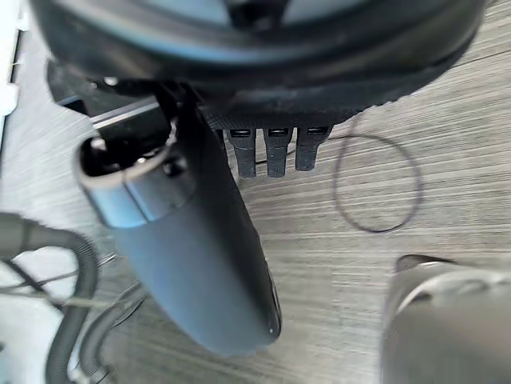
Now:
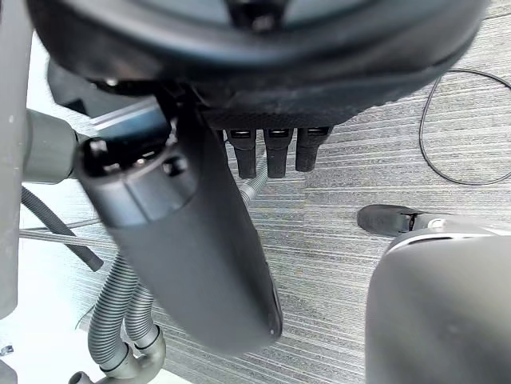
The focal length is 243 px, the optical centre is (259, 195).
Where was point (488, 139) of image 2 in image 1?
[387, 190]
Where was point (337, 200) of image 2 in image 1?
[277, 247]
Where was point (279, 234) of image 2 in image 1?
hidden
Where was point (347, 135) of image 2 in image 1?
[282, 189]
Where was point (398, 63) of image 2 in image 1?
on the gripper
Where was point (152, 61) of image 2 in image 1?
on the gripper
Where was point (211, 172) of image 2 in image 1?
on the gripper
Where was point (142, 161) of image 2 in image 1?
on the gripper
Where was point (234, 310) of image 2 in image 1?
on the gripper
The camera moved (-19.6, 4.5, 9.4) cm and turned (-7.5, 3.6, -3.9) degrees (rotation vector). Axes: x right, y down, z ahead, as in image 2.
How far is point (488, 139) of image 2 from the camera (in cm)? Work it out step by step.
In image 1: (387, 190)
Lens distortion: small
With the camera's turn undone = (387, 190) rotated by (7.5, -3.6, 3.9) degrees = (370, 167)
Disparity in x = 370 - 488 = -118 px
Pixels from centre = 370 - 259 = 111 px
Depth = (focal length · move right - pixels from centre · move ahead) / disparity = (243 · (-19.6) - 111 · 9.4) / (-118) = (-4762.8 - 1043.4) / (-118) = -5806.2 / (-118) = 49.2 cm
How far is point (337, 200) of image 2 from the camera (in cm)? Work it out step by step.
In image 1: (277, 247)
Lens distortion: small
With the camera's turn undone = (277, 247) rotated by (7.5, -3.6, 3.9) degrees = (259, 215)
Disparity in x = 259 - 337 = -78 px
Pixels from centre = 259 - 259 = 0 px
Depth = (focal length · move right - pixels from centre · move ahead) / disparity = (243 · (-19.6) - 0 · 9.4) / (-78) = (-4762.8 - 0) / (-78) = -4762.8 / (-78) = 61.1 cm
